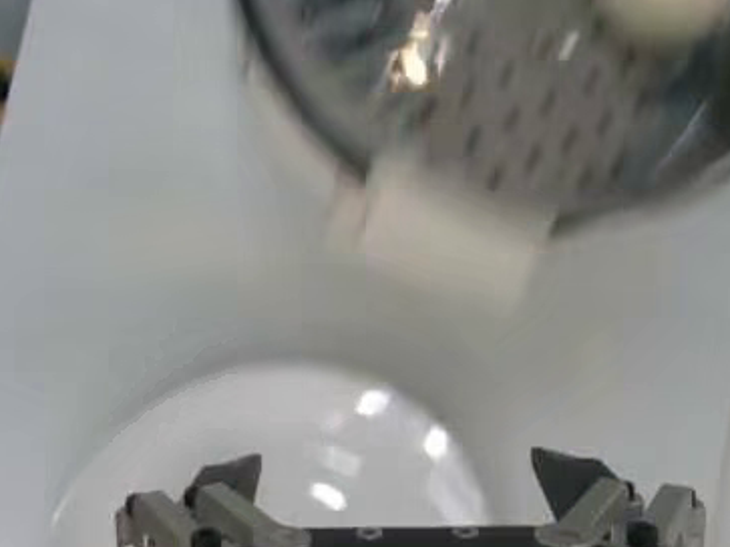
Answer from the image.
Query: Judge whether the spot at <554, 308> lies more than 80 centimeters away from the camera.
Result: no
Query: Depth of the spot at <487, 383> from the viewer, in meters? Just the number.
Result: 0.502
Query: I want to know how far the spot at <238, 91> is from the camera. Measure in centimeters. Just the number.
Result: 46.9
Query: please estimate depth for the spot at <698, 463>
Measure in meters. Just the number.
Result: 0.540
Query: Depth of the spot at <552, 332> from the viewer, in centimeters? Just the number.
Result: 51.5
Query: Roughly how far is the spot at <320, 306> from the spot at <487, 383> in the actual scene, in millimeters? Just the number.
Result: 141
